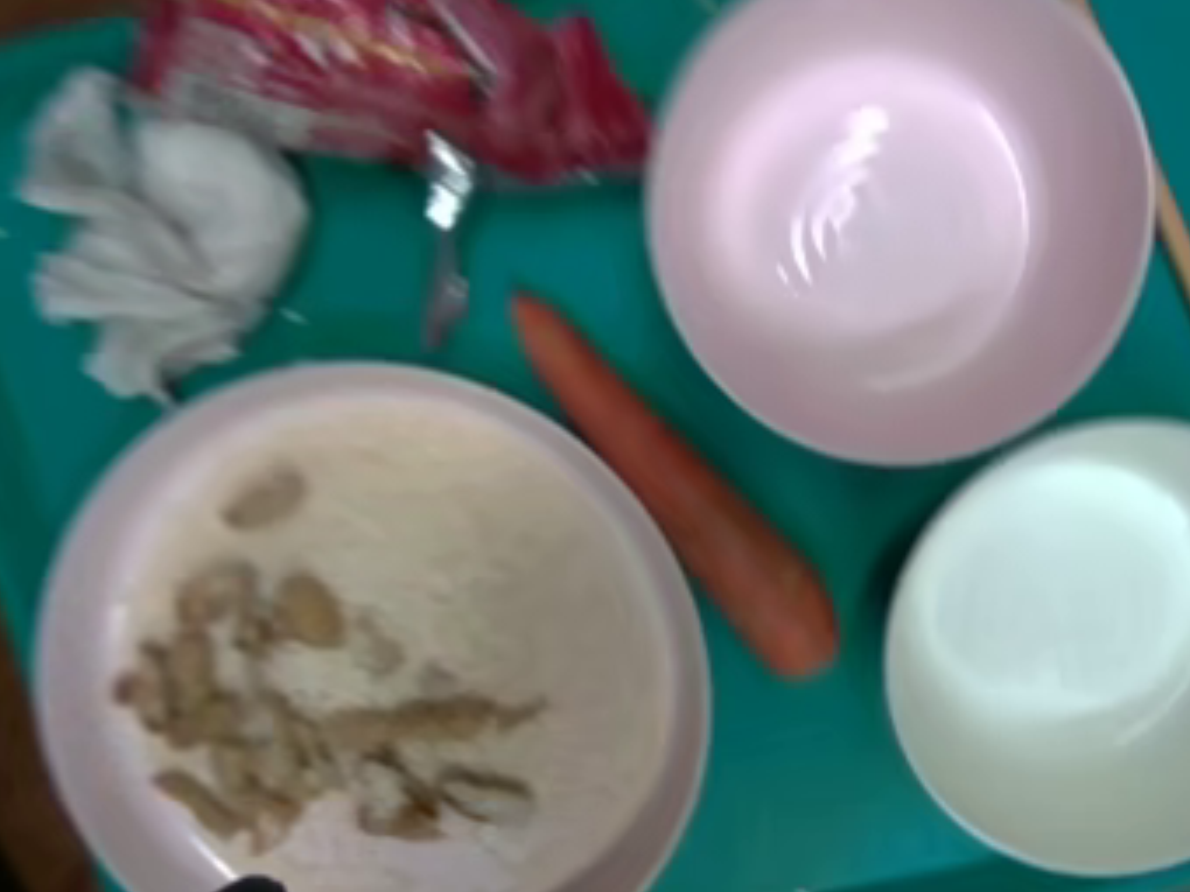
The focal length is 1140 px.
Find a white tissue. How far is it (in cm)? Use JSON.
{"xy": [187, 204], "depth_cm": 28.4}
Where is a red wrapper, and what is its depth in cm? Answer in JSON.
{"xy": [320, 43], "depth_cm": 27.7}
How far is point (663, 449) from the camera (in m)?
0.304
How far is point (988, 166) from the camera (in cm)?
30.3
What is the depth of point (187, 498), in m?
0.315
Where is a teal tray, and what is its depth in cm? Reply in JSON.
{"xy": [827, 872], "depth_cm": 34.9}
